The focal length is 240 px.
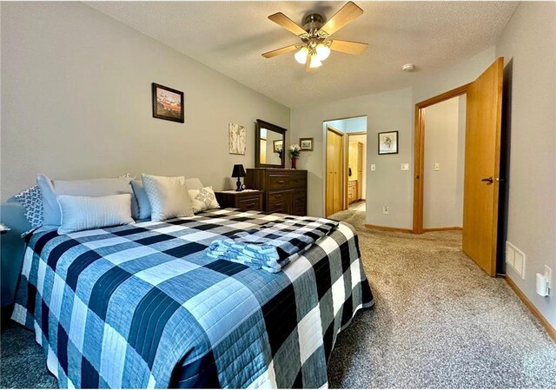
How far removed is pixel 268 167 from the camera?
440 centimetres

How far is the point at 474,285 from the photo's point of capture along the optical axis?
6.86 ft

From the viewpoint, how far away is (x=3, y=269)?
1.66 meters

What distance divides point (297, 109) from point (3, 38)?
4175 millimetres

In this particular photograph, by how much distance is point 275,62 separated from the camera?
10.0 feet

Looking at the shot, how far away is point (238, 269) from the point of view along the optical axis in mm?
954

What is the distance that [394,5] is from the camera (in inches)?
79.5

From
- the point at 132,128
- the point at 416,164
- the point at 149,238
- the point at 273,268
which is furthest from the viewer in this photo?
the point at 416,164

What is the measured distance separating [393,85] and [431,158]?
1345 mm

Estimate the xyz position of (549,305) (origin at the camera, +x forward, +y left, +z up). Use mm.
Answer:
(1485, -1667, -678)

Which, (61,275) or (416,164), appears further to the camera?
(416,164)

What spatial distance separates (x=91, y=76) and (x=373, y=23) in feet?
8.34

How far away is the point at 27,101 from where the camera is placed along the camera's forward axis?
1722mm

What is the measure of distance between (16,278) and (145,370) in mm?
1816

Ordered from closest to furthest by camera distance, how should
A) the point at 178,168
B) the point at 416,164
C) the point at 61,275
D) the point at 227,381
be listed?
1. the point at 227,381
2. the point at 61,275
3. the point at 178,168
4. the point at 416,164

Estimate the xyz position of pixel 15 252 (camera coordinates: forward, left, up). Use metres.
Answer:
(1.72, 1.87, -0.41)

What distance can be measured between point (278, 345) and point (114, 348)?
55cm

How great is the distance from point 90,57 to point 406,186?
432cm

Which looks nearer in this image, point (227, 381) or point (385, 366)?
point (227, 381)

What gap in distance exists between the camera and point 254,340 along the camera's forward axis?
2.46ft

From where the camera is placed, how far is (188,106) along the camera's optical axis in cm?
291

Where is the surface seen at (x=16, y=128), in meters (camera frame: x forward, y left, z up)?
(1.68, 1.81, 0.46)

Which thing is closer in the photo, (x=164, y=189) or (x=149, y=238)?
(x=149, y=238)
